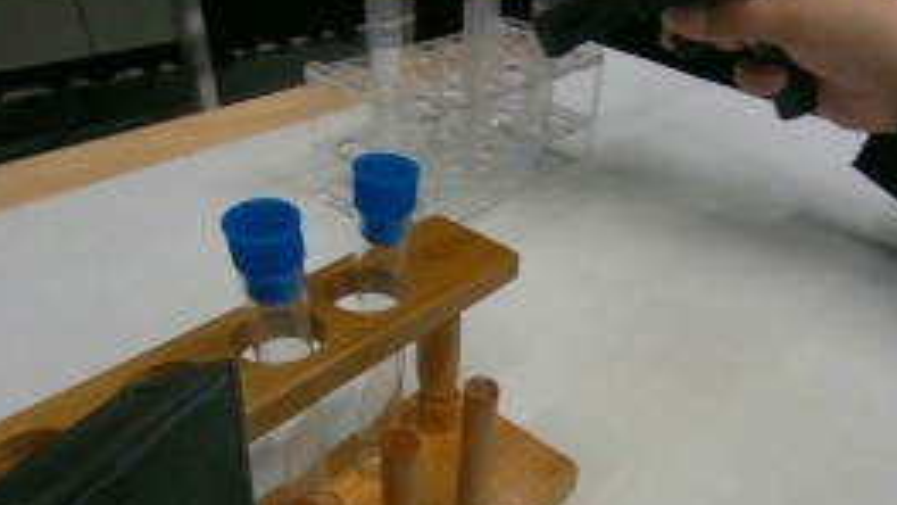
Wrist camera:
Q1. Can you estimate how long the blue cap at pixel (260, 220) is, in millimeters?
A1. About 23 mm

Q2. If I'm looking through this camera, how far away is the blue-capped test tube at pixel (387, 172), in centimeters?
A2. About 18.1 cm

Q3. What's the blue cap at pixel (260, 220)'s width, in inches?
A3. About 0.5 in

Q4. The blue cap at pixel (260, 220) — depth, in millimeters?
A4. About 158 mm

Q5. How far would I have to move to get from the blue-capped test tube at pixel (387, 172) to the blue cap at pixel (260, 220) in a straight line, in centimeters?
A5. About 3.6 cm

